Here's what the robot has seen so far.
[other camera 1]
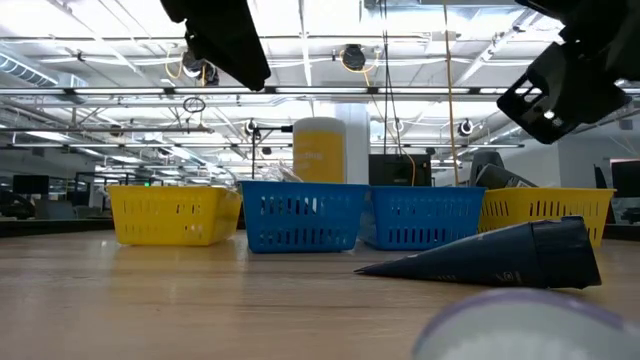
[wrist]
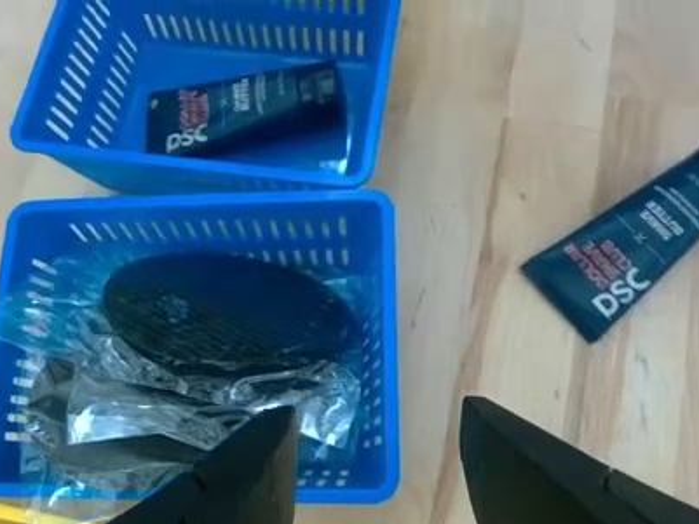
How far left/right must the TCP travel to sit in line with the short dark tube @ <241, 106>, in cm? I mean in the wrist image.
left 5.0 cm
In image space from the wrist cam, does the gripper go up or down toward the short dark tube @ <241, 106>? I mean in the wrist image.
up
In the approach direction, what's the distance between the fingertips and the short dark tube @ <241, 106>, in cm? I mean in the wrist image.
19.0 cm
